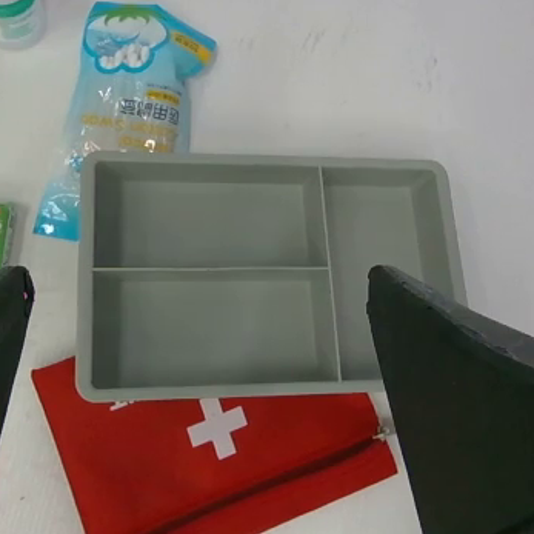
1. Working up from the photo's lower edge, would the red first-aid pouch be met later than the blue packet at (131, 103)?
No
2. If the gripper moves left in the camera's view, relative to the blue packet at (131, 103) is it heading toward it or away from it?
Toward it
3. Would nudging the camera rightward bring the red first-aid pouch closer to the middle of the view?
No
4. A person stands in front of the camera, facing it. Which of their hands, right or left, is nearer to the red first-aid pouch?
Right
